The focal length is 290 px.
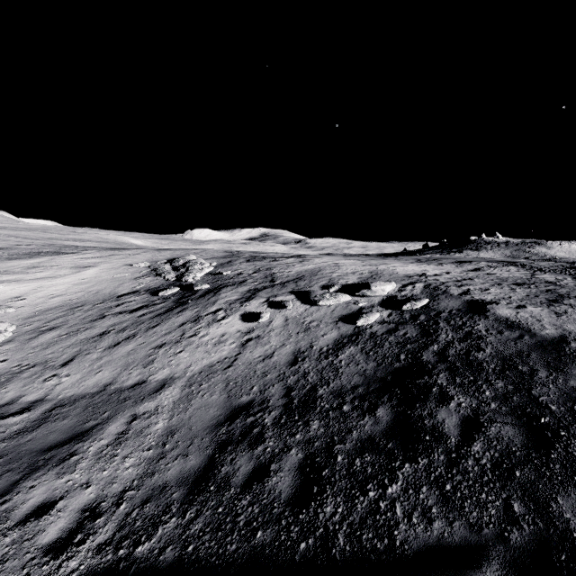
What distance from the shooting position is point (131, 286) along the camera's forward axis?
17.9m

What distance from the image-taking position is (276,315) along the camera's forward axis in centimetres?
1205

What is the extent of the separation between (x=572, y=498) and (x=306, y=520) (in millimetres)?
3946

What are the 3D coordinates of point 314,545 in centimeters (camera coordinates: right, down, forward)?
(40, 389, 434)

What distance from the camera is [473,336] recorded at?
334 inches

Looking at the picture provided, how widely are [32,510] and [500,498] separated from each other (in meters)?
8.34

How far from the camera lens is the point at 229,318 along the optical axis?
12242 millimetres

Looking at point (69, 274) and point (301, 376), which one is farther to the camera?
point (69, 274)

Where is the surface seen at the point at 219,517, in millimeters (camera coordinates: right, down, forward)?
(-1206, 4011, 5043)

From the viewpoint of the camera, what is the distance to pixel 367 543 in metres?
4.23

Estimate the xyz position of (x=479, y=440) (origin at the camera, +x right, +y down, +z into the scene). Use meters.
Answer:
(3.57, 2.85, 5.37)

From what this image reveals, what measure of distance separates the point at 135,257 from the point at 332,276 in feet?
62.0

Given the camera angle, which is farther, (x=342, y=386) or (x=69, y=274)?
(x=69, y=274)

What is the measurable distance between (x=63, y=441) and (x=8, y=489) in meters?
1.29

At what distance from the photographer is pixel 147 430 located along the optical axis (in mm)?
7332

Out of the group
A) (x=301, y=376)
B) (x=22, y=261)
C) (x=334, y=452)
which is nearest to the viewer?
(x=334, y=452)

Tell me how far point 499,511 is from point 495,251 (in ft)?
223

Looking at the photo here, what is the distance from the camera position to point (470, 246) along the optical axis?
67.3 meters

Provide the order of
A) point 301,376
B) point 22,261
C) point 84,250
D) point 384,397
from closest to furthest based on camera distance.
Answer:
point 384,397
point 301,376
point 22,261
point 84,250

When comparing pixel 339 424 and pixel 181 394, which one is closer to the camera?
pixel 339 424

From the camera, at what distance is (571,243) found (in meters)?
59.1

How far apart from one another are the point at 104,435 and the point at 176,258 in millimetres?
16870

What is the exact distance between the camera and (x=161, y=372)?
9812 millimetres
